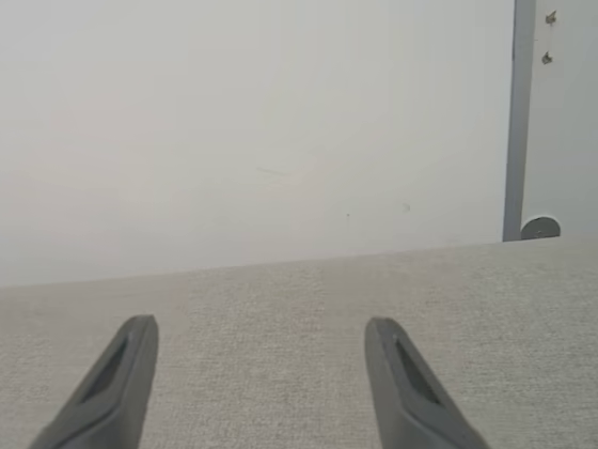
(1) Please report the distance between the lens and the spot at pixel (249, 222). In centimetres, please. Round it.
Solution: 60 centimetres.
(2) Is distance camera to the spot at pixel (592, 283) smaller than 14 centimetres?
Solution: No.
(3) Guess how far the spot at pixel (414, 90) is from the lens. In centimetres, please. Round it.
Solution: 54 centimetres.
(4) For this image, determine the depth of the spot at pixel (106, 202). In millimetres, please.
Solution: 597 millimetres.
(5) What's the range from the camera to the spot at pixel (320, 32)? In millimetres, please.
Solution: 515 millimetres.
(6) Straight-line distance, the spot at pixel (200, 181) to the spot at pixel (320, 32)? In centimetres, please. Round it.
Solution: 20 centimetres.
